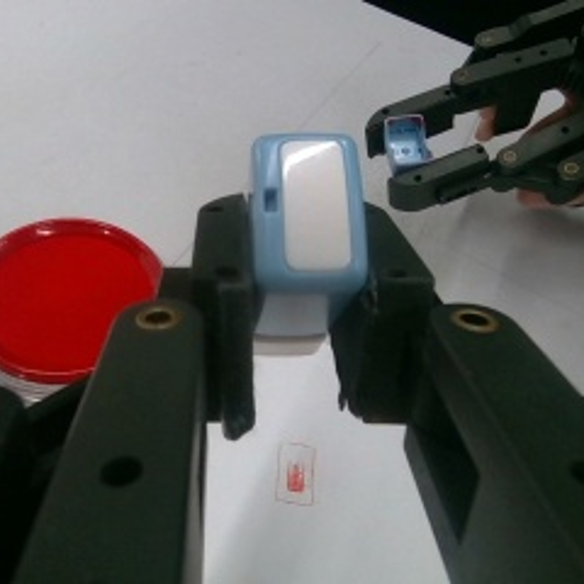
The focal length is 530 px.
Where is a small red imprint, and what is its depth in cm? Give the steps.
Pixel: (295, 470)
Edge pixels: (293, 502), (297, 443)
Span in pixels = √((297 − 293)² + (502 − 443)²) = 59 px
True span ≈ 2.0 cm
Depth = focal length × true span ÷ span in pixels = 530 × 2.0 ÷ 59 = 18.0 cm
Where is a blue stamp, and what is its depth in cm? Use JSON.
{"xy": [310, 239], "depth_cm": 8.9}
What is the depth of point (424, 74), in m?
0.401
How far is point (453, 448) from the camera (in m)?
0.079
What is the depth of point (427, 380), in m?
0.081
